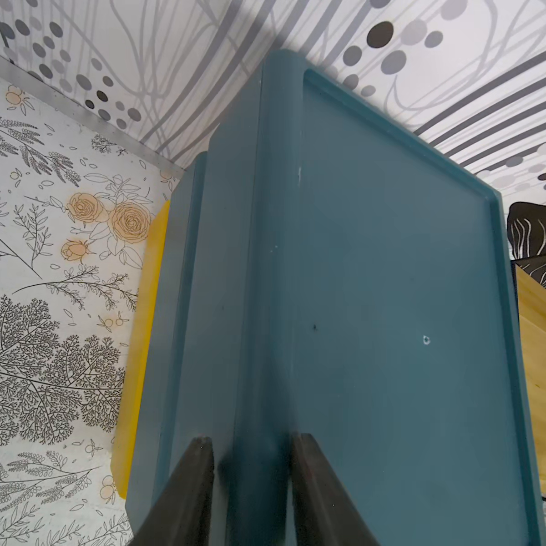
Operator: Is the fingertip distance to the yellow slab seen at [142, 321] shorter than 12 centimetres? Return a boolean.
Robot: False
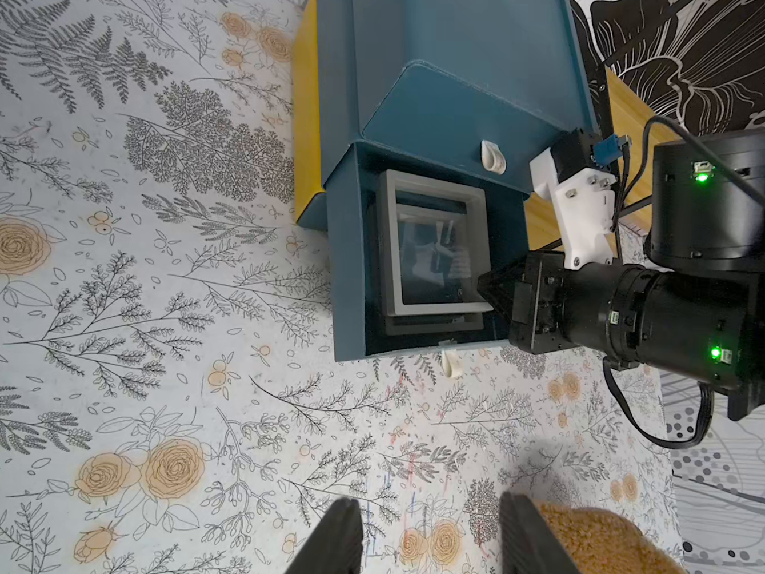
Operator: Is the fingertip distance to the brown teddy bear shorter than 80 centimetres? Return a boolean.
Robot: True
